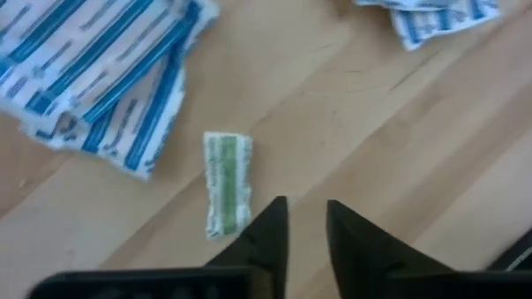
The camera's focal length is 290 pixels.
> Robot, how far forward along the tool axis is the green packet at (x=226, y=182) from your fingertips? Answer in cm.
3 centimeters
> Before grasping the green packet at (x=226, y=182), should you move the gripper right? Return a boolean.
false
